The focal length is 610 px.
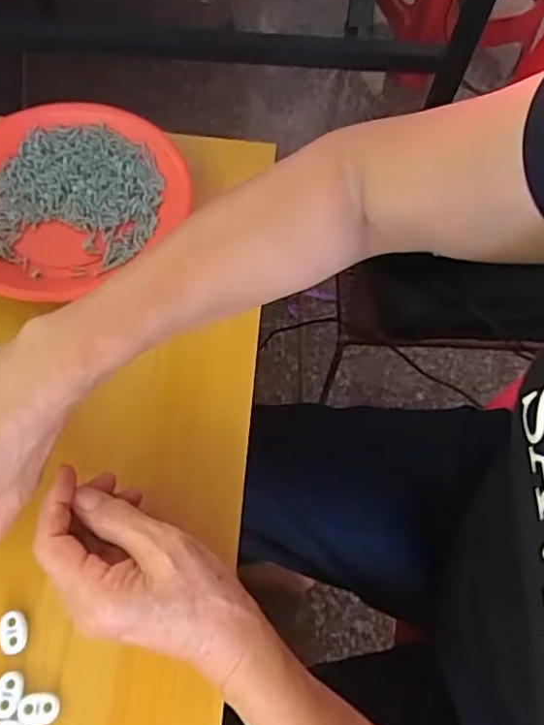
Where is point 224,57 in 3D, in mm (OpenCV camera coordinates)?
(-58, -355, 693)

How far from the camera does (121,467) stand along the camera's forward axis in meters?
0.431

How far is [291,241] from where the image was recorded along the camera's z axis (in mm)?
361

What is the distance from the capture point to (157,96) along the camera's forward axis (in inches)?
49.43

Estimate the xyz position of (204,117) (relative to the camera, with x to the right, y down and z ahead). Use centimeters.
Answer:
(-15.1, -52.6, 127.7)

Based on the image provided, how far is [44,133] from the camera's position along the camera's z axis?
1.642 ft

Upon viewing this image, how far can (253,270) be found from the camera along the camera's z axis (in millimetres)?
361

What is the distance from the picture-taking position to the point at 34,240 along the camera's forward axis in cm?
47.0

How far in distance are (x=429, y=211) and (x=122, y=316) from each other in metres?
0.174

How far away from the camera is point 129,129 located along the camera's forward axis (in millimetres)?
505

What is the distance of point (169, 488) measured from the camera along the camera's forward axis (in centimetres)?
43.6

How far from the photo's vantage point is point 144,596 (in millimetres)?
308

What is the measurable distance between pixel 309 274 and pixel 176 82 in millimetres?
1036

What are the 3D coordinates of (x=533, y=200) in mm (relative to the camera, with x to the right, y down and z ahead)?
(118, -75, 287)
